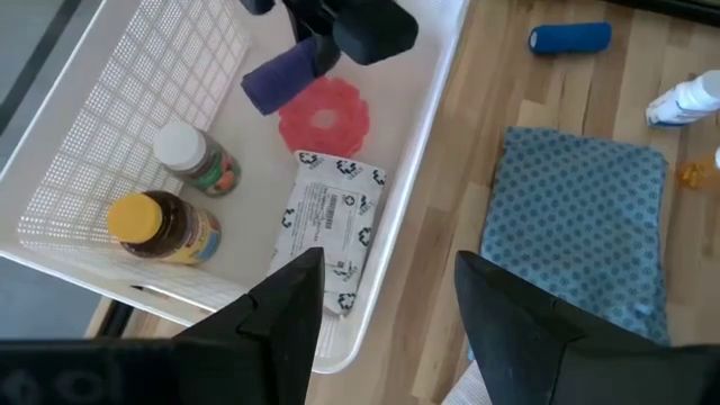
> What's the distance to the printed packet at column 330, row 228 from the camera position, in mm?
The depth of the printed packet at column 330, row 228 is 428 mm.
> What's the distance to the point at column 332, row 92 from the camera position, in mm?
The depth of the point at column 332, row 92 is 500 mm.
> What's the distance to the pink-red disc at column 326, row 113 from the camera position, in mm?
The depth of the pink-red disc at column 326, row 113 is 500 mm.
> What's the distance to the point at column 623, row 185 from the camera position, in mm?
The depth of the point at column 623, row 185 is 457 mm.
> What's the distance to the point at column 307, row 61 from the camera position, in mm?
The depth of the point at column 307, row 61 is 340 mm.
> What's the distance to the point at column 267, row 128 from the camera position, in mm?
The depth of the point at column 267, row 128 is 504 mm.
